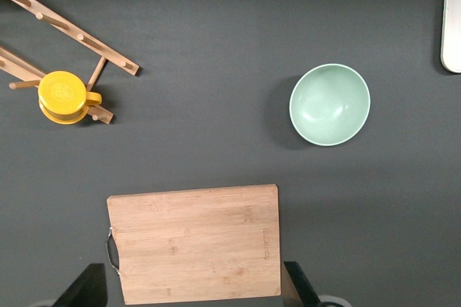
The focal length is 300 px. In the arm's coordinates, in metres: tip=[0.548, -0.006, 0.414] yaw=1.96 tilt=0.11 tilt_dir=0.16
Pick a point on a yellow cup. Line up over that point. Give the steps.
Yellow cup: at (65, 101)
Going straight down, the gripper lands at: (214, 158)
Offset right in the image ≈ -0.221 m
Offset up in the image ≈ 0.108 m
Image right, in the arm's axes = (cos(yaw), sin(yaw)) = (cos(1.96), sin(1.96)) = (-0.379, 0.925)
Image up, in the arm's axes = (-sin(yaw), cos(yaw)) = (-0.925, -0.379)
Move = offset right × image right + offset up × image up = -0.221 × (-0.379, 0.925) + 0.108 × (-0.925, -0.379) = (-0.016, -0.245) m
New position = tip + move = (0.548, -0.006) + (-0.016, -0.245) = (0.532, -0.251) m
Length of the move = √((-0.016)² + (-0.245)²) = 0.246 m
Already lined up (within 0.02 m)? 0.246 ≥ 0.02, so no
